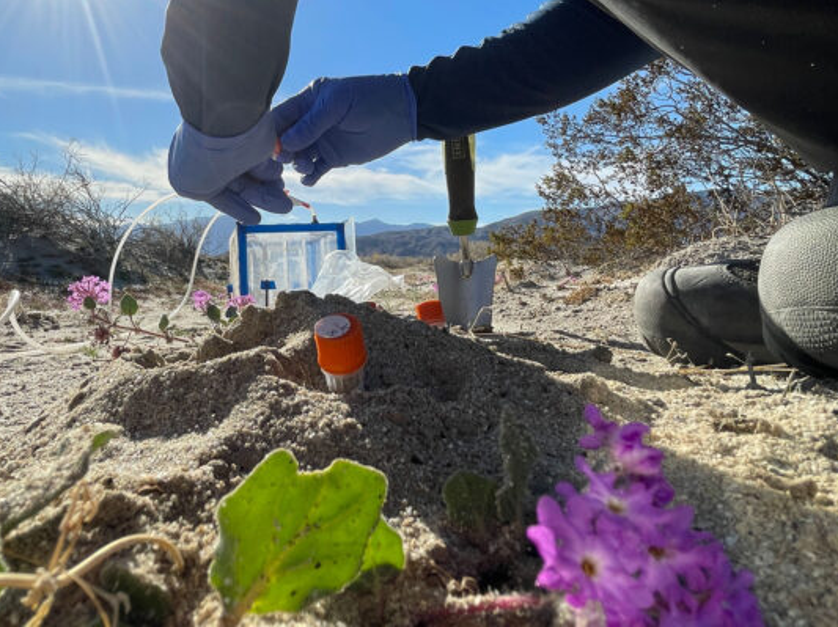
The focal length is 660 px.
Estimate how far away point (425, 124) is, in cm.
85.4
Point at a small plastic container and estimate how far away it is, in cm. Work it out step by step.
Position in the image: (340, 351)
Endpoints: (335, 315), (346, 392)
Apparent span = sqrt((346 - 335)**2 + (392 - 315)**2) = 78 px
Real span ~ 5.8 cm
Depth = focal length * real span / apparent span = 660 * 5.8 / 78 = 49.1 cm
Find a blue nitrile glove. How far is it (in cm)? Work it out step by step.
Position in the image: (345, 123)
Endpoints: (282, 143), (414, 99)
Apparent span = sqrt((414 - 282)**2 + (143 - 99)**2) = 139 px
Real span ~ 17.5 cm
Depth = focal length * real span / apparent span = 660 * 17.5 / 139 = 83.1 cm
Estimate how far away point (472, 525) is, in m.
0.360
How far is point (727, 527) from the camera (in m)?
0.356
